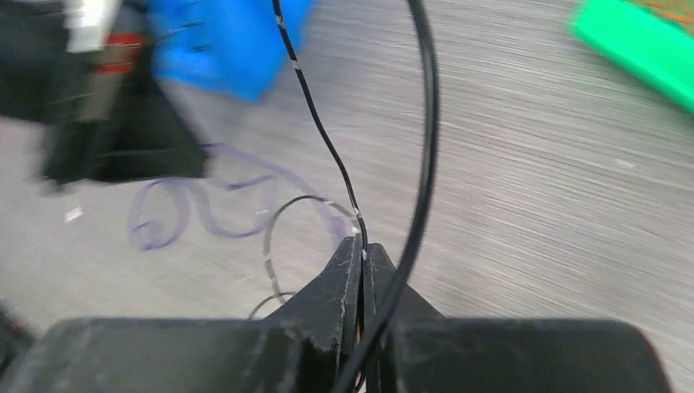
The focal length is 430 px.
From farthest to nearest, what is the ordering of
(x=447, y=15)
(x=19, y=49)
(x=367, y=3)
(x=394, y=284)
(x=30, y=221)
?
(x=30, y=221) > (x=367, y=3) > (x=447, y=15) > (x=19, y=49) > (x=394, y=284)

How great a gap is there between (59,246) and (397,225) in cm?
31.5

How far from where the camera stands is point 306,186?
328 mm

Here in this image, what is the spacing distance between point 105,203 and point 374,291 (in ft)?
1.229

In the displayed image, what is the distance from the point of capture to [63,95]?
0.203 m

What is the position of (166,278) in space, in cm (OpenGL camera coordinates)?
(-14.3, -6.5, -35.0)

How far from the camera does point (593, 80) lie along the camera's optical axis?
274 mm

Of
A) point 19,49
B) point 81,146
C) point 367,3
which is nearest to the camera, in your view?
point 19,49

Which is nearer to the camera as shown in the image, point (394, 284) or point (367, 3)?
point (394, 284)

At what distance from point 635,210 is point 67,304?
439 millimetres

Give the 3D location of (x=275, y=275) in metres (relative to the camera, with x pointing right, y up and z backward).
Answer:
(-0.051, -0.057, -0.316)

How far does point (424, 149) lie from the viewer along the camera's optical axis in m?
0.301

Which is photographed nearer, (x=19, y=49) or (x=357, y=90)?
(x=19, y=49)

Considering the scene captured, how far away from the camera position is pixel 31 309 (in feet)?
1.287

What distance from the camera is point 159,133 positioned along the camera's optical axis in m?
0.254

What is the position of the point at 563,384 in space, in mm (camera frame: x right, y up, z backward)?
(16, -14, -31)

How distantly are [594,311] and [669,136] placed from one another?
0.116 m

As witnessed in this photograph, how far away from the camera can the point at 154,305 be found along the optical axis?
347 millimetres

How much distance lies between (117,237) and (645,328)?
0.395 metres

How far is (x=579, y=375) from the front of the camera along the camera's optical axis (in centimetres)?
3.1

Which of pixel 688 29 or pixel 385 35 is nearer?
pixel 688 29

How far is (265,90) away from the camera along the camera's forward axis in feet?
1.208

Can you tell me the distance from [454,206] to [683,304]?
0.138 meters
